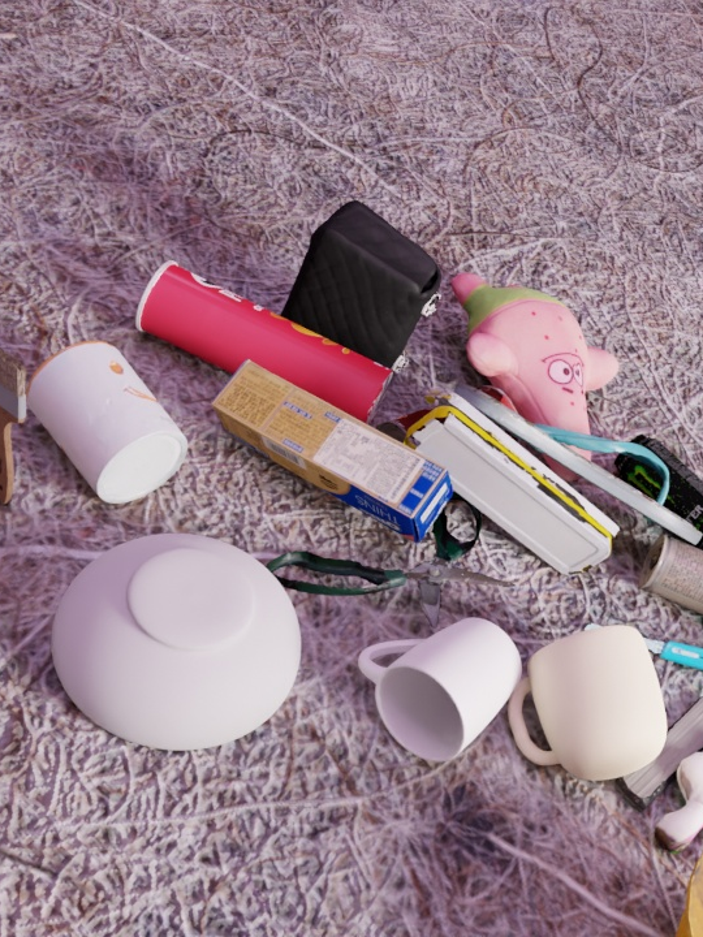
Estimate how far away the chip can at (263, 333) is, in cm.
107.0
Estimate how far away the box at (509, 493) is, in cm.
102.4
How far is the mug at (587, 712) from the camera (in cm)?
91.7
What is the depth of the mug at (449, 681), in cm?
90.2
